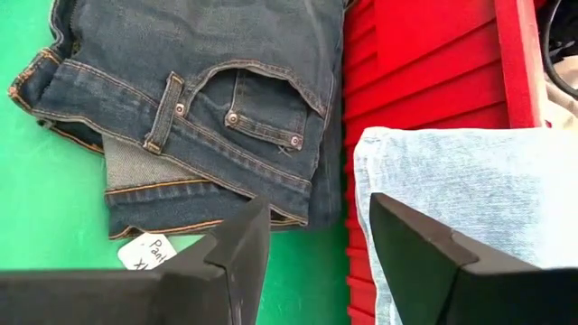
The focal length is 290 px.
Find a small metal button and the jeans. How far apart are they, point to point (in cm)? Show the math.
Small metal button: at (179, 108), depth ≈ 23.1 cm
Jeans: at (190, 84), depth ≈ 24.2 cm
Offset across the image ≈ 2.3 cm
Depth offset = 24.2 - 23.1 = 1.1 cm
Distance = √(offset across the image² + depth offset²) = √(2.3² + 1.1²) = 2.5 cm
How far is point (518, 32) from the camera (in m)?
0.190
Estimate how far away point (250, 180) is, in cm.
25.1
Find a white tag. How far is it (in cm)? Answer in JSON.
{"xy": [149, 249], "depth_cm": 24.3}
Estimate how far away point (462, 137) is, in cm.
19.2
